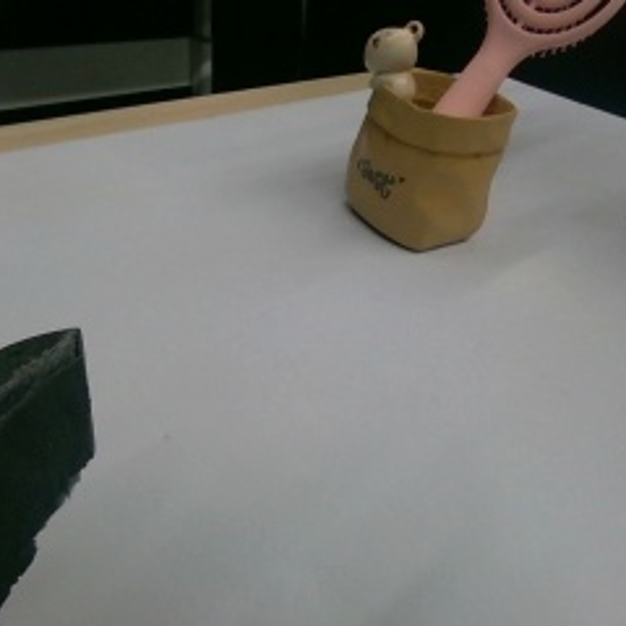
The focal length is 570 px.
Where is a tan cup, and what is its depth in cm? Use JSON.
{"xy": [426, 155], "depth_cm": 28.3}
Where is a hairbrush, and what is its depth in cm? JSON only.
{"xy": [522, 32], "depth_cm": 28.5}
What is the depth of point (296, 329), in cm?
25.5
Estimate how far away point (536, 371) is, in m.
0.25
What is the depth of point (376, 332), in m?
0.26
